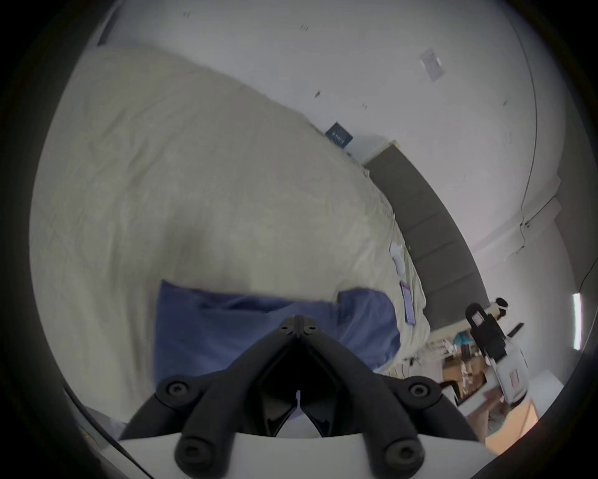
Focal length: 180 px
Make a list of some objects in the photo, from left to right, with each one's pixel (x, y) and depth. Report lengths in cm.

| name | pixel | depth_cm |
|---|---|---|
| blue folded cloth | [198, 332] | 13.9 |
| dark blue box | [336, 133] | 102.5 |
| purple smartphone | [410, 319] | 50.0 |
| gray bed headboard | [448, 273] | 54.5 |

